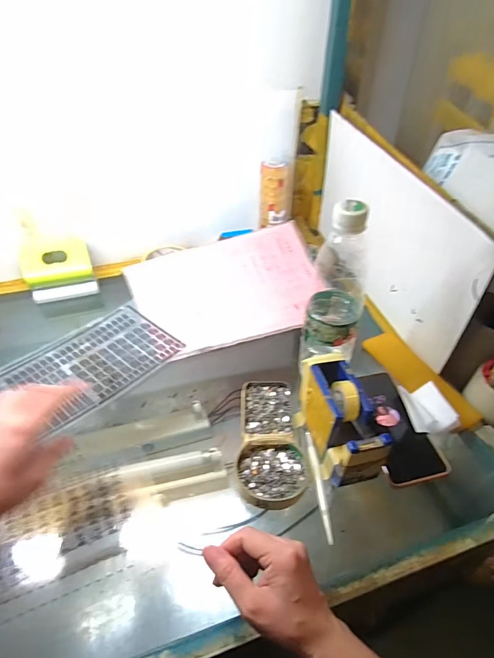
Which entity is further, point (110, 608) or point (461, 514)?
point (461, 514)

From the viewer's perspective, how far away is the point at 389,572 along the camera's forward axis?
0.33 m

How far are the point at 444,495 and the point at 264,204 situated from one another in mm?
581

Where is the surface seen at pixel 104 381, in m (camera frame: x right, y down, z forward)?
(-0.190, 0.079, 0.529)

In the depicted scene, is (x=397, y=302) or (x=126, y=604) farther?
(x=397, y=302)

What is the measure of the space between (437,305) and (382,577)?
34.6 cm

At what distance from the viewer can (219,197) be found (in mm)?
840

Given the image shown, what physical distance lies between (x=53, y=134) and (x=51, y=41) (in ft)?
0.44

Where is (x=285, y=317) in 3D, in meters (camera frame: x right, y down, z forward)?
(0.063, -0.008, 0.632)

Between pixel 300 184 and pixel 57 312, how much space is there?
0.51m

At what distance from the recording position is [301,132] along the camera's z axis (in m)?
0.76

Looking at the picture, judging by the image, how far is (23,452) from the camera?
0.28 meters

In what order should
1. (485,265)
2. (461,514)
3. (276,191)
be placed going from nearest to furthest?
(485,265) < (461,514) < (276,191)

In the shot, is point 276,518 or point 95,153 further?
point 95,153

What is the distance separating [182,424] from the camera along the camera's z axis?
68.1 centimetres

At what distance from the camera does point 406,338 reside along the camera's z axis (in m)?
0.59

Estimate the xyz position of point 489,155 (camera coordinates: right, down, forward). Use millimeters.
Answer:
(300, -201, 521)

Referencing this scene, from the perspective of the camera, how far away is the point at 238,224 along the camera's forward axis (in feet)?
2.72

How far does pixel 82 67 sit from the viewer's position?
30.61 inches

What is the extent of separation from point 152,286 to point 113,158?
31.8cm

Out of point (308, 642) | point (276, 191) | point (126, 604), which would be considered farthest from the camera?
point (276, 191)

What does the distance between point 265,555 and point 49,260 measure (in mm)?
579

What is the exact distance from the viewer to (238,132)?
793 mm
